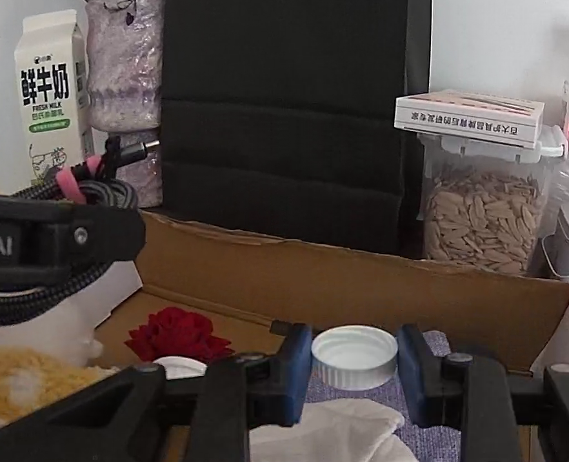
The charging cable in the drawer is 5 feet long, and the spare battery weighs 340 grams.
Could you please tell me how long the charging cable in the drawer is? The charging cable in the drawer is 5 feet long.
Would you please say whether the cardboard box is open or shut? Open
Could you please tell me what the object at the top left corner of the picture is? A milk carton
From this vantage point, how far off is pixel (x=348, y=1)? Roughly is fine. 36 cm.
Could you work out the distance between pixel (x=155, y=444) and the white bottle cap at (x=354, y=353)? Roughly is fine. 7 cm.
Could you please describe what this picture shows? A gripper holds a round white cap above an open cardboard box with cloth and other items inside, while more household items stand behind it.
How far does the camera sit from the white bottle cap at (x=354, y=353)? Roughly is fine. 13 cm.
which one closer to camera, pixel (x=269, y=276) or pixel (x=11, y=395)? Pixel (x=11, y=395).
